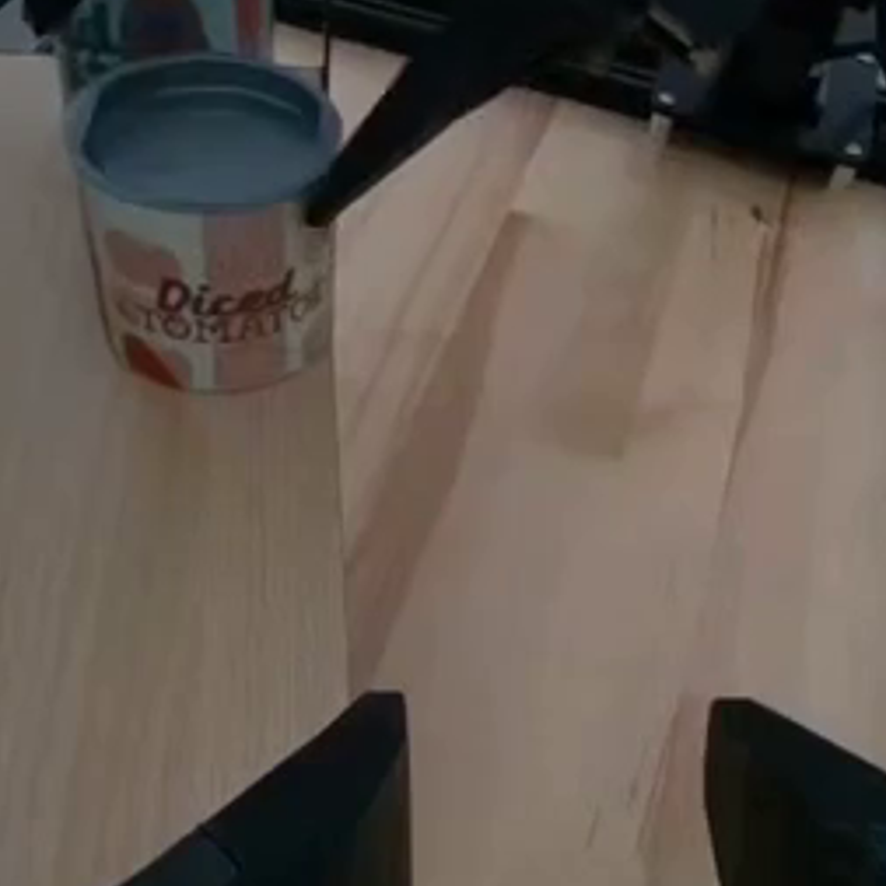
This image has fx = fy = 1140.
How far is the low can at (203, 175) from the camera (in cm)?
28.4
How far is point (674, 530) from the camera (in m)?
0.482
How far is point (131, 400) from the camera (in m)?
0.289
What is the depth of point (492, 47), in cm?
23.3
